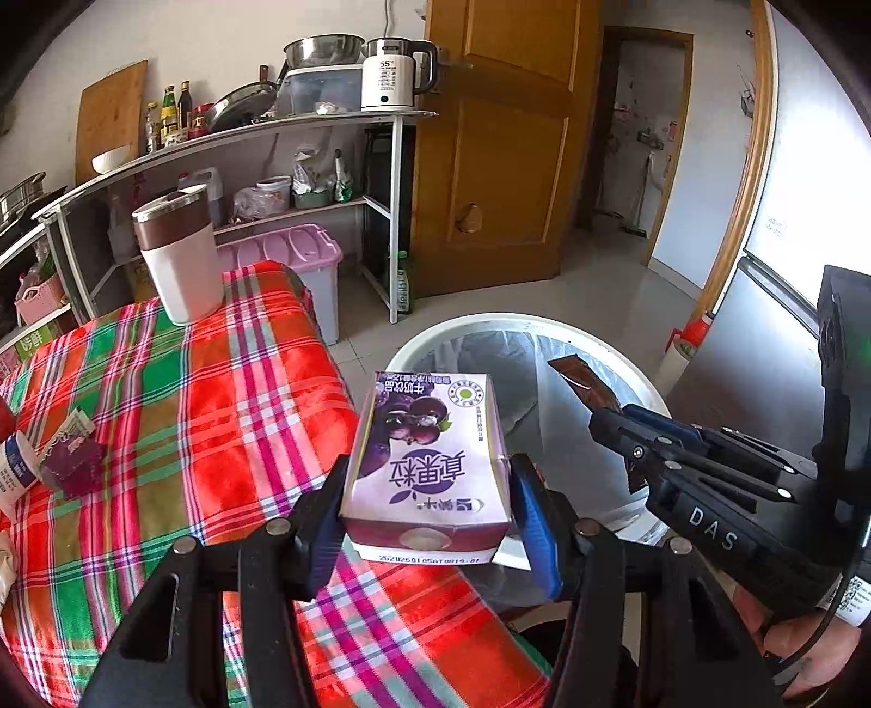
[INFO] the boxy purple carton @ (428,472) span across: 50 mm.
[INFO] depth reading for the round white bin @ (512,347): 331 mm.
[INFO] sensor-to-boxy purple carton @ (428,472) distance: 101 mm.
[INFO] estimated 3D distance, the boxy purple carton @ (428,472) to the round white bin @ (512,347): 251 mm.
